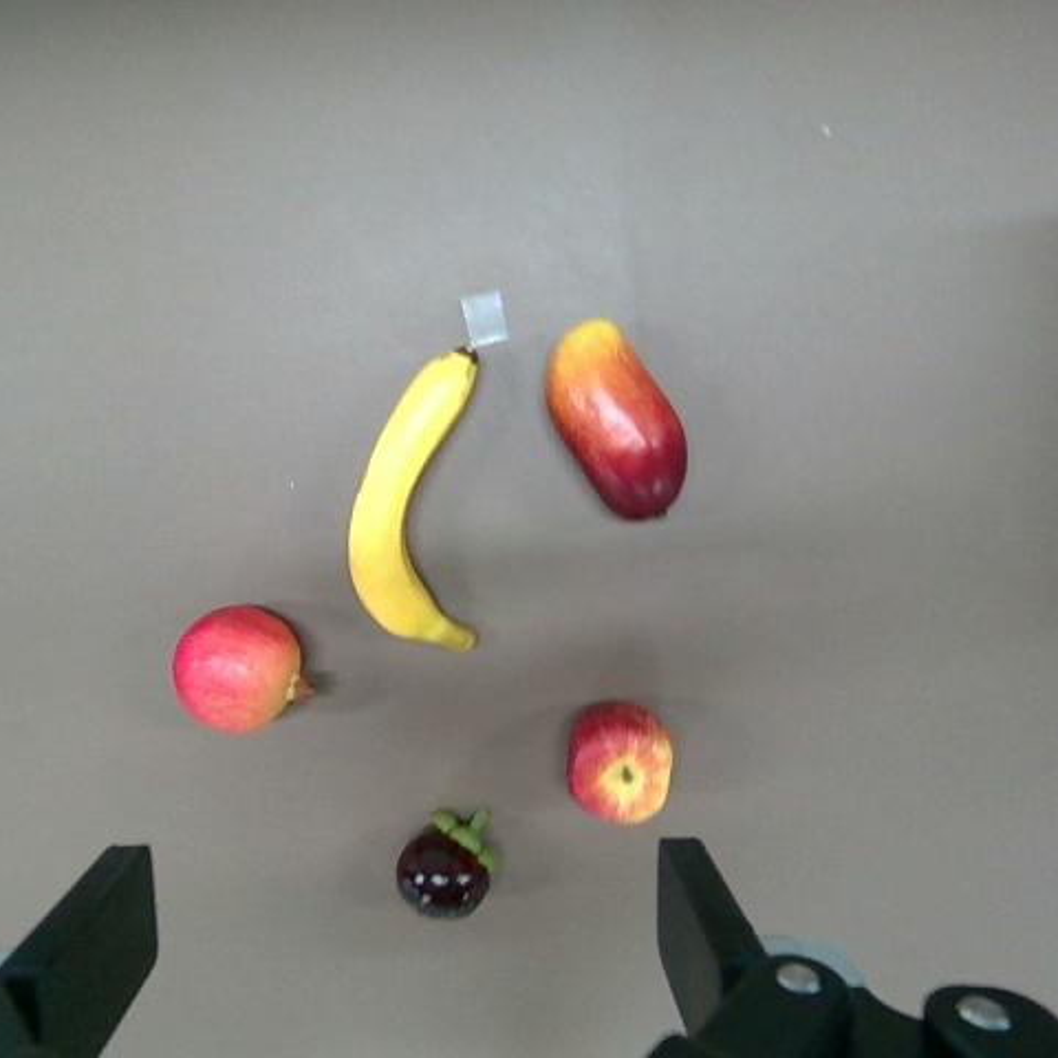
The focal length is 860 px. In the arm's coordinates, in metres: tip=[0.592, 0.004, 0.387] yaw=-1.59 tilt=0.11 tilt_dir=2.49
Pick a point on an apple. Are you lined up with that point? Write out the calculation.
Apple: pixel (622, 748)
Going straight down, the gripper lands at: (489, 527)
Offset right in the picture ≈ 0.080 m
Offset up in the picture ≈ -0.124 m
Picture right, in the arm's axes = (cos(yaw), sin(yaw)) = (cos(-1.59), sin(-1.59)) = (-0.019, -1.000)
Picture up, in the arm's axes = (-sin(yaw), cos(yaw)) = (1.000, -0.019)
Move = offset right · picture right + offset up · picture up = 0.080 · (-0.019, -1.000) + (-0.124) · (1.000, -0.019) = (-0.126, -0.078) m
Goal = tip + move = (0.592, 0.004) + (-0.126, -0.078) = (0.466, -0.074) m
Length of the move = √((-0.126)² + (-0.078)²) = 0.148 m
Lined up (within 0.02 m)? 0.148 ≥ 0.02, so no
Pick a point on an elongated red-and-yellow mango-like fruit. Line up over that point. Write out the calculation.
Elongated red-and-yellow mango-like fruit: pixel (613, 413)
Going straight down, the gripper lands at: (489, 527)
Offset right in the picture ≈ 0.073 m
Offset up in the picture ≈ 0.074 m
Picture right, in the arm's axes = (cos(yaw), sin(yaw)) = (cos(-1.59), sin(-1.59)) = (-0.019, -1.000)
Picture up, in the arm's axes = (-sin(yaw), cos(yaw)) = (1.000, -0.019)
Move = offset right · picture right + offset up · picture up = 0.073 · (-0.019, -1.000) + 0.074 · (1.000, -0.019) = (0.073, -0.074) m
Goal = tip + move = (0.592, 0.004) + (0.073, -0.074) = (0.665, -0.070) m
Length of the move = √(0.073² + (-0.074)²) = 0.104 m
Lined up before moving (within 0.02 m)? 0.104 ≥ 0.02, so no
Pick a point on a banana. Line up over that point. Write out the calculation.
Banana: pixel (386, 583)
Going straight down, the gripper lands at: (489, 527)
Offset right in the picture ≈ -0.062 m
Offset up in the picture ≈ -0.028 m
Picture right, in the arm's axes = (cos(yaw), sin(yaw)) = (cos(-1.59), sin(-1.59)) = (-0.019, -1.000)
Picture up, in the arm's axes = (-sin(yaw), cos(yaw)) = (1.000, -0.019)
Move = offset right · picture right + offset up · picture up = -0.062 · (-0.019, -1.000) + (-0.028) · (1.000, -0.019) = (-0.027, 0.063) m
Goal = tip + move = (0.592, 0.004) + (-0.027, 0.063) = (0.565, 0.067) m
Length of the move = √((-0.027)² + 0.063²) = 0.069 m
Lined up before moving (within 0.02 m)? 0.069 ≥ 0.02, so no
